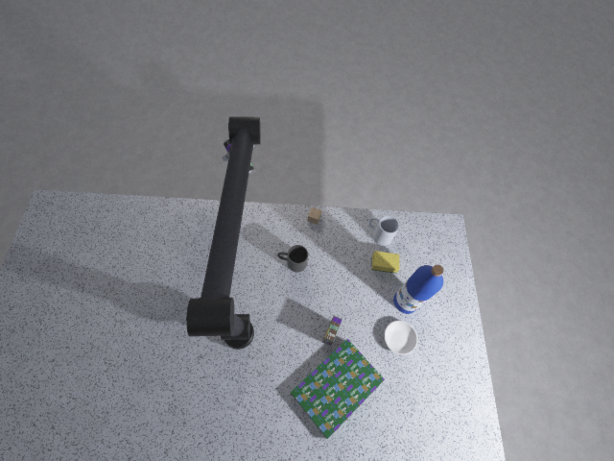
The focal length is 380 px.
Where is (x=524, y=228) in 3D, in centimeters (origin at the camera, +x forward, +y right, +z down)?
(256.3, 146.0, -1.6)

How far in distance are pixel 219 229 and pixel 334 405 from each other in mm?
667

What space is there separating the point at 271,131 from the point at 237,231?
209.2cm

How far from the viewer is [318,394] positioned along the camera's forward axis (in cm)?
115.6

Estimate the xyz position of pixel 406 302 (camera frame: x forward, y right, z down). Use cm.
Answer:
(122.6, 31.9, 23.0)

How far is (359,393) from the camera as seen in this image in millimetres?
1163

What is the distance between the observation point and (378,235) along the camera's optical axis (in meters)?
1.377

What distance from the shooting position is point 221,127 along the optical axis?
2802mm

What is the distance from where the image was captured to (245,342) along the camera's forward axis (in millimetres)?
1202

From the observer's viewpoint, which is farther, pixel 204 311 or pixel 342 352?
pixel 342 352

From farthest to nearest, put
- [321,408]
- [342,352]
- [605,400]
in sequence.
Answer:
[605,400]
[342,352]
[321,408]

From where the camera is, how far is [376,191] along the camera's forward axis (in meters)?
2.626

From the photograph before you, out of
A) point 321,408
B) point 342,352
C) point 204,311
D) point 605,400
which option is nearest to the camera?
point 204,311

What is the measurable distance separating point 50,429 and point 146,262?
547mm

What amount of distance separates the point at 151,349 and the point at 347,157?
194.8 cm

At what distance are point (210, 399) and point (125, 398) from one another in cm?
25.3

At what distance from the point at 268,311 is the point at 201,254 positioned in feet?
1.039

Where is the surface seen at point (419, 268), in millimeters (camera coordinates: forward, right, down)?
(1126, 333, 112)

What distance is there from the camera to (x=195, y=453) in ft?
3.575

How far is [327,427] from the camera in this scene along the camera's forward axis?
3.662 ft

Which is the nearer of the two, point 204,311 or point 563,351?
point 204,311

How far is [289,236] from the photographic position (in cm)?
141.5

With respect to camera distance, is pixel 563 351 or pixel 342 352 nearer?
pixel 342 352
